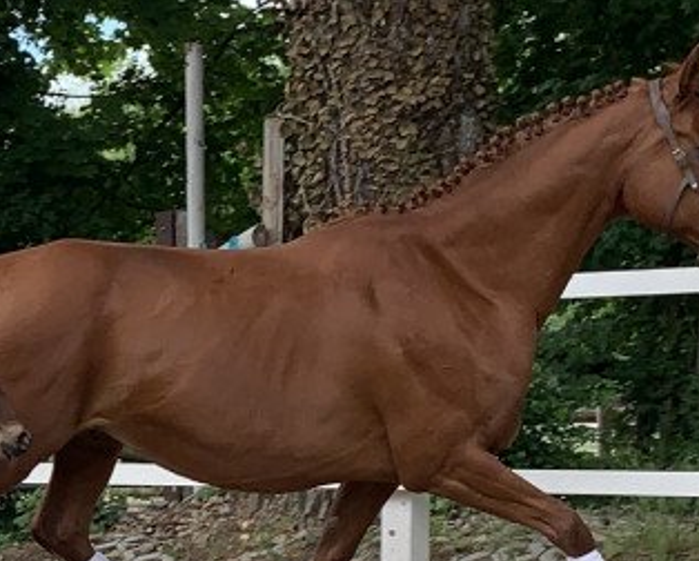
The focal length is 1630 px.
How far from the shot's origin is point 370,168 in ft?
28.4

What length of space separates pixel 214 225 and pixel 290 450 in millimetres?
11633

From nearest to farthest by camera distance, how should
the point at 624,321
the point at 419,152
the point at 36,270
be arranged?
the point at 36,270, the point at 419,152, the point at 624,321

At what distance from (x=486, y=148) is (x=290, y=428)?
4.20 ft

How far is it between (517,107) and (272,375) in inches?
321

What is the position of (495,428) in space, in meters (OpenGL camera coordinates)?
(0.50, -0.50, -5.53)

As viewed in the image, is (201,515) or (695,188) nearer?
(695,188)

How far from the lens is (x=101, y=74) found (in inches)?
700

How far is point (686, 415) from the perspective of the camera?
38.5 feet

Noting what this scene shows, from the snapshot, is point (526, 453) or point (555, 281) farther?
point (526, 453)

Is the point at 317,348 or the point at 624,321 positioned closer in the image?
the point at 317,348

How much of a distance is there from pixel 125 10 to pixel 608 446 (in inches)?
276

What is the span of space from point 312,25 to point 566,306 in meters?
4.61

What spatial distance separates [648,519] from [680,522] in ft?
0.84

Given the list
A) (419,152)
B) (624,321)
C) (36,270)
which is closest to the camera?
(36,270)

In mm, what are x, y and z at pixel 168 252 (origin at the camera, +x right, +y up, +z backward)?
(-639, 98, -5759)

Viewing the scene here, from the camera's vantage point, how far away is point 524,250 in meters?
5.73

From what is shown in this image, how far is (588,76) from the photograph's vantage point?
42.6ft

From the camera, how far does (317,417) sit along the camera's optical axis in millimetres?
5526

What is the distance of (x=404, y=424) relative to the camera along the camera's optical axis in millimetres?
5510

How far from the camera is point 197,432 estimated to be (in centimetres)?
553

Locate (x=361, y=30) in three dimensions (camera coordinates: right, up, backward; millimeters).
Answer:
(65, 1323, -8685)

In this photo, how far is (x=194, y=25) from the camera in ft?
52.8
